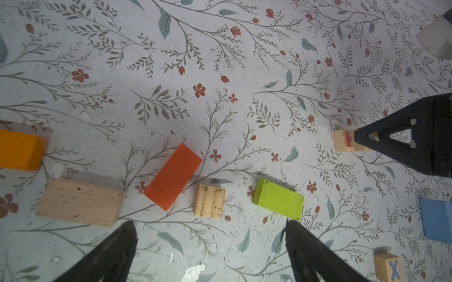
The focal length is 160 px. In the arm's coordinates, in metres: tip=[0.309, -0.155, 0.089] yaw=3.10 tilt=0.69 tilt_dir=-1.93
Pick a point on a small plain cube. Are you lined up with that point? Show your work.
Small plain cube: at (209, 204)
Where the gripper would land if lowered vertically: (193, 204)
Offset right in the picture ≈ 0.017 m
Offset up in the picture ≈ 0.000 m
Picture right, in the arm's axes = (cos(yaw), sin(yaw)) = (cos(3.10), sin(3.10)) = (-0.999, 0.042)
Picture up, in the arm's axes = (-sin(yaw), cos(yaw)) = (-0.042, -0.999)
Move = offset right × picture right + offset up × picture up = 0.017 × (-0.999, 0.042) + 0.000 × (-0.042, -0.999) = (-0.017, 0.001) m
Target = tip + move = (0.309, -0.155) + (-0.017, 0.001) = (0.292, -0.154) m
Length of the move = √((-0.017)² + 0.001²) = 0.017 m
Lined up (within 0.02 m)? 0.017 < 0.02, so yes
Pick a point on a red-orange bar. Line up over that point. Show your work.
Red-orange bar: at (173, 176)
Where the gripper would land if lowered vertically: (193, 204)
Offset right in the picture ≈ -0.021 m
Offset up in the picture ≈ 0.027 m
Picture right, in the arm's axes = (cos(yaw), sin(yaw)) = (cos(3.10), sin(3.10)) = (-0.999, 0.042)
Picture up, in the arm's axes = (-sin(yaw), cos(yaw)) = (-0.042, -0.999)
Move = offset right × picture right + offset up × picture up = -0.021 × (-0.999, 0.042) + 0.027 × (-0.042, -0.999) = (0.020, -0.028) m
Target = tip + move = (0.309, -0.155) + (0.020, -0.028) = (0.329, -0.183) m
Length of the move = √(0.020² + (-0.028)²) = 0.034 m
Lined up to begin with (within 0.02 m)? 0.034 ≥ 0.02, so no
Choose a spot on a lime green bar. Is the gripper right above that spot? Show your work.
Lime green bar: at (278, 198)
Where the gripper would land if lowered vertically: (193, 204)
Offset right in the picture ≈ 0.101 m
Offset up in the picture ≈ 0.001 m
Picture right, in the arm's axes = (cos(yaw), sin(yaw)) = (cos(3.10), sin(3.10)) = (-0.999, 0.042)
Picture up, in the arm's axes = (-sin(yaw), cos(yaw)) = (-0.042, -0.999)
Move = offset right × picture right + offset up × picture up = 0.101 × (-0.999, 0.042) + 0.001 × (-0.042, -0.999) = (-0.101, 0.003) m
Target = tip + move = (0.309, -0.155) + (-0.101, 0.003) = (0.208, -0.152) m
Length of the move = √((-0.101)² + 0.003²) = 0.101 m
Lined up (within 0.02 m)? 0.101 ≥ 0.02, so no
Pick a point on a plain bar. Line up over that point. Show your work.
Plain bar: at (80, 201)
Where the gripper would land if lowered vertically: (193, 204)
Offset right in the picture ≈ -0.099 m
Offset up in the picture ≈ 0.008 m
Picture right, in the arm's axes = (cos(yaw), sin(yaw)) = (cos(3.10), sin(3.10)) = (-0.999, 0.042)
Picture up, in the arm's axes = (-sin(yaw), cos(yaw)) = (-0.042, -0.999)
Move = offset right × picture right + offset up × picture up = -0.099 × (-0.999, 0.042) + 0.008 × (-0.042, -0.999) = (0.099, -0.012) m
Target = tip + move = (0.309, -0.155) + (0.099, -0.012) = (0.408, -0.167) m
Length of the move = √(0.099² + (-0.012)²) = 0.100 m
Lined up to begin with (within 0.02 m)? 0.100 ≥ 0.02, so no
